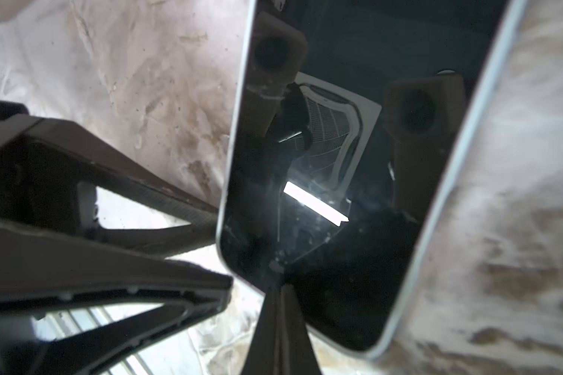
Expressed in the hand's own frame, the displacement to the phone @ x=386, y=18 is 1.3 inches right, 3.5 inches up and 0.9 inches forward.
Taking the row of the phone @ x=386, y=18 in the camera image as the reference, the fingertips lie below it.
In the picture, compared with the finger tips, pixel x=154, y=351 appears lower.
